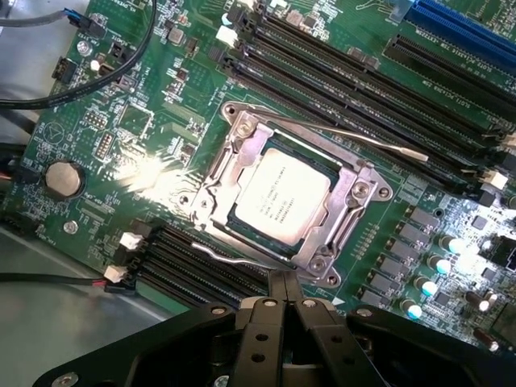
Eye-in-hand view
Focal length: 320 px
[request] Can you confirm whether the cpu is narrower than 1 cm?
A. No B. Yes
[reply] A. No
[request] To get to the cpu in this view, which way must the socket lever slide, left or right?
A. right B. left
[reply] B. left
